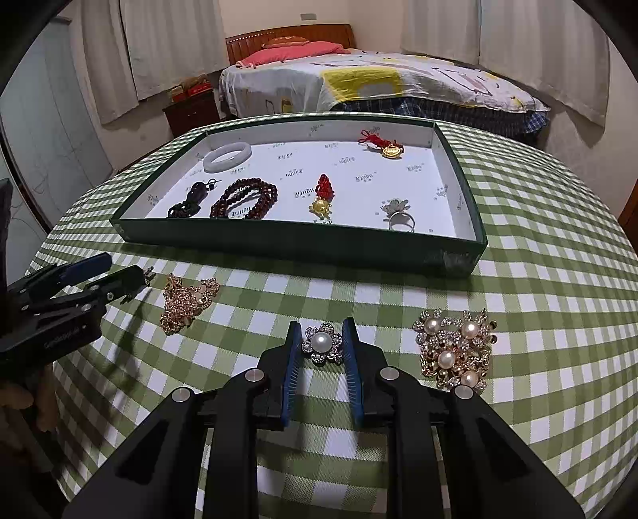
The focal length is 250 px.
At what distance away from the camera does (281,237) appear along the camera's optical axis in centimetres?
14.8

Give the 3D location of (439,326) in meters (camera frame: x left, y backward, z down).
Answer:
(-0.063, -0.118, 0.032)

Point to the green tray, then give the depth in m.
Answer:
[279,244], 0.153 m

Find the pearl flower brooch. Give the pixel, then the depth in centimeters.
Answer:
[322,345], 12.2 centimeters

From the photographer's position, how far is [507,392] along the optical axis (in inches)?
3.66

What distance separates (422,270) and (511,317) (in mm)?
71

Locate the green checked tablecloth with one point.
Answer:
[538, 280]

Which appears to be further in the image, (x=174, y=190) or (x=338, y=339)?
(x=174, y=190)

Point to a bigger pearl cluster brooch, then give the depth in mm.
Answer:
[454, 347], 108 mm

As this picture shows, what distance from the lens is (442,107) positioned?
567 mm

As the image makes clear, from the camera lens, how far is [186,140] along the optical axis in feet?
1.537

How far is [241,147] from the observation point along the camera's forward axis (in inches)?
11.84

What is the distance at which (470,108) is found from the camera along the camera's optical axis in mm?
595

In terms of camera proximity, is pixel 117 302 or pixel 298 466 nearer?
pixel 298 466

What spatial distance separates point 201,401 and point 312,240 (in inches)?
4.10

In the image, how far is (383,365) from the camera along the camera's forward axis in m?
0.083

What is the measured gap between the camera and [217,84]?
5.508ft

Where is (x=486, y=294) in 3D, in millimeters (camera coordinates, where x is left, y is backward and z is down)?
(-107, -133, 18)

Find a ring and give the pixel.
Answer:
[400, 220]

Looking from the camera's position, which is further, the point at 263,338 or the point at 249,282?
the point at 249,282

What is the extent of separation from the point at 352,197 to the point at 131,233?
0.220 meters

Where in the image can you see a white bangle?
[227, 157]

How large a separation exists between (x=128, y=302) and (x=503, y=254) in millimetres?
306
